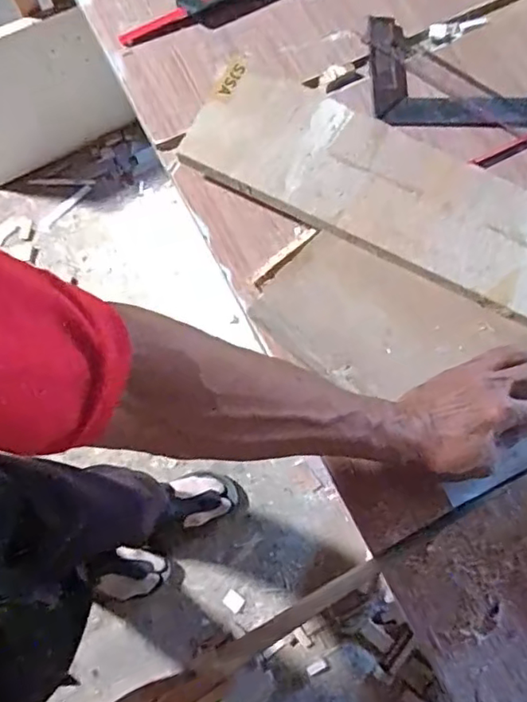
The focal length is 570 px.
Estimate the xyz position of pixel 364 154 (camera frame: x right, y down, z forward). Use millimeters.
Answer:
(90, -171, 495)

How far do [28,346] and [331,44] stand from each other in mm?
482

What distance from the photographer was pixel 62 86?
1227 millimetres

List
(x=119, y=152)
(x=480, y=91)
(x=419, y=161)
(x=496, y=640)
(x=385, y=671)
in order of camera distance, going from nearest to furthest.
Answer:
(x=496, y=640) → (x=419, y=161) → (x=480, y=91) → (x=385, y=671) → (x=119, y=152)

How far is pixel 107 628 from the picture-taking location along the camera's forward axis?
1.125 metres

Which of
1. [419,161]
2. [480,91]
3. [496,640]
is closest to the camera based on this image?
[496,640]

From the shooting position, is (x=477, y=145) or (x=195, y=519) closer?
(x=477, y=145)

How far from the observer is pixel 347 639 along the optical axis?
110.6cm

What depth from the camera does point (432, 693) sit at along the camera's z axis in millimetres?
1064

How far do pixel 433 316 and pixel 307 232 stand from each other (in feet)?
0.438

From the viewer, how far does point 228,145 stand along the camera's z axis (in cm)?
50.4

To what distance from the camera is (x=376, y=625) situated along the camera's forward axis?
1.105 metres

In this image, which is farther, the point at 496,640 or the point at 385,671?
the point at 385,671

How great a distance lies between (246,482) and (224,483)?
4.5cm

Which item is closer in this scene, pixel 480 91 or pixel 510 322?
pixel 510 322

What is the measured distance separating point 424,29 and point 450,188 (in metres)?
0.196

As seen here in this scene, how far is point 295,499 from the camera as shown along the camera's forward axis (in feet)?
3.907

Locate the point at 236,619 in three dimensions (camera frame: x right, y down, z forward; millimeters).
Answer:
(-51, 543, 1148)

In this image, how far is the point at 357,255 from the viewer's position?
0.484 meters

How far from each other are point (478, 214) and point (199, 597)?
961mm

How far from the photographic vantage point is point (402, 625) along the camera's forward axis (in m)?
1.101

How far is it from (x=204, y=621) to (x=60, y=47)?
114.6 centimetres

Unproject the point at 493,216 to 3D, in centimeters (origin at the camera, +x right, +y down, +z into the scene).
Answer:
(19.8, -11.6, 47.8)
